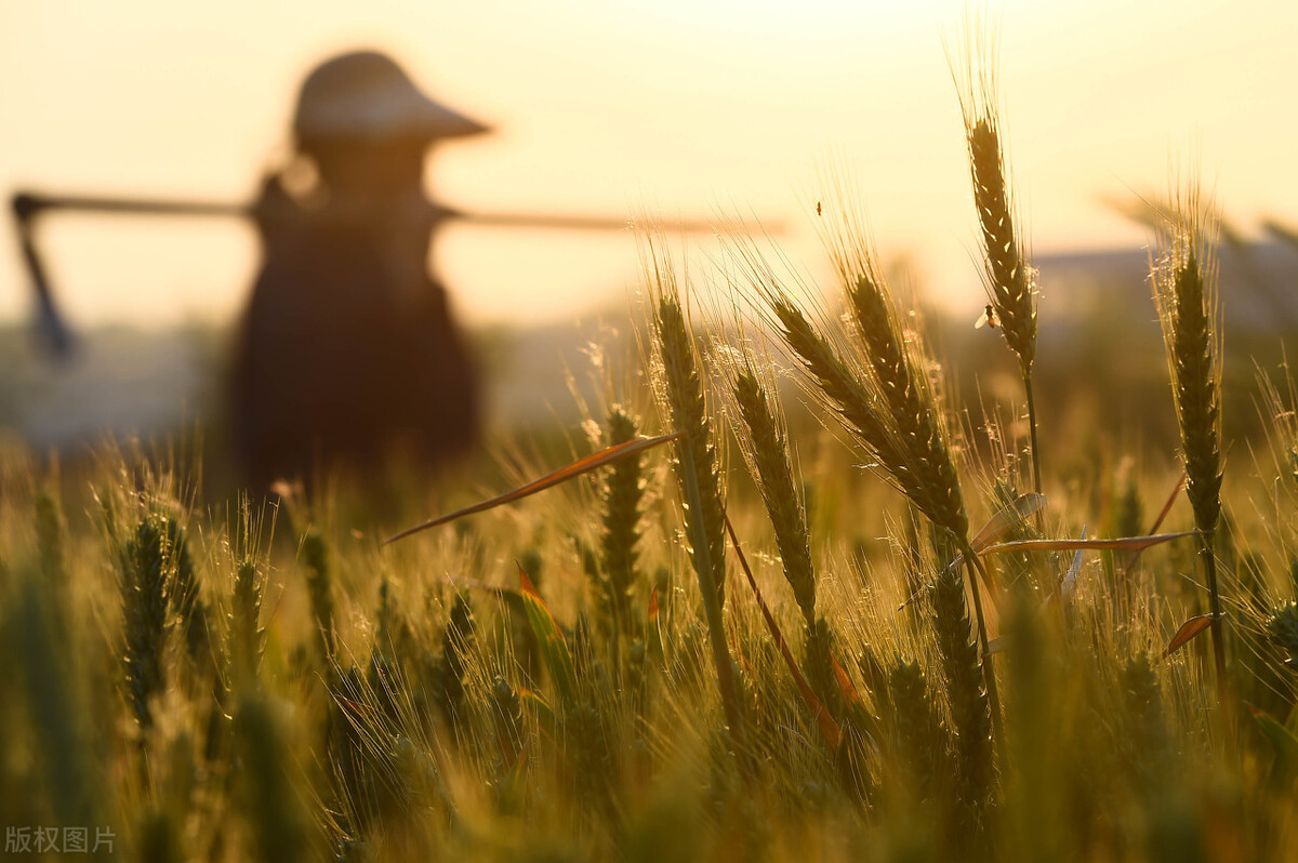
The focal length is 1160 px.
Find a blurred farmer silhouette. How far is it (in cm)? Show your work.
Position in the image: (338, 286)
Opposite edges: (275, 478), (400, 67)
Span in pixels = sqrt((400 - 275)^2 + (478 - 67)^2) = 430 px
Physical span: about 72.4 cm
Distance = focal length * physical span / span in pixels = 1160 * 72.4 / 430 = 195.3 cm
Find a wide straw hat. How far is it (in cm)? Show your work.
Position in the image: (371, 105)
Opposite edges: (299, 95), (488, 129)
Span in pixels = sqrt((488 - 299)^2 + (129 - 95)^2) = 192 px
Physical span: about 33.3 cm
Distance = focal length * physical span / span in pixels = 1160 * 33.3 / 192 = 201.2 cm
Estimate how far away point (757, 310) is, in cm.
75.8
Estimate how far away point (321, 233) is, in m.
1.97
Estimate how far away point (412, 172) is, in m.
2.11
